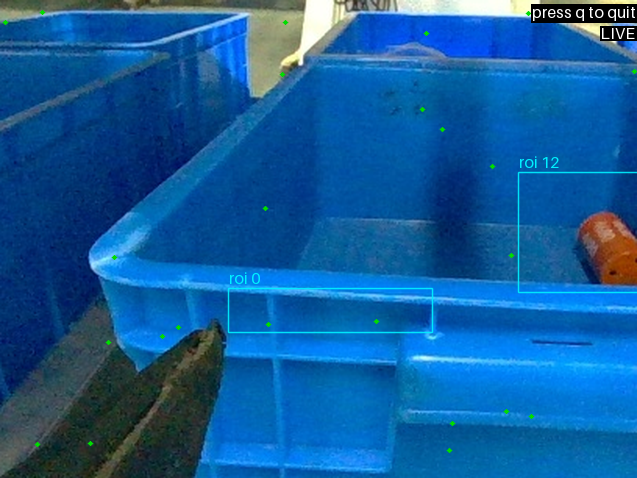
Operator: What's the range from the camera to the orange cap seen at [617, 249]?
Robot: 47.8 cm
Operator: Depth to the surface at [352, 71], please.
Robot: 58.0 cm
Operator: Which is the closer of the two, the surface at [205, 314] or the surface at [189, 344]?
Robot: the surface at [189, 344]
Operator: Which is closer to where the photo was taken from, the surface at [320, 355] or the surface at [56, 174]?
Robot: the surface at [320, 355]
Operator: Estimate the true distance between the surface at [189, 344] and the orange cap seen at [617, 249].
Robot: 45.7 cm
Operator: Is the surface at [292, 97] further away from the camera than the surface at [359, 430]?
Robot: yes
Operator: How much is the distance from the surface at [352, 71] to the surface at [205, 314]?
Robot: 41.2 cm
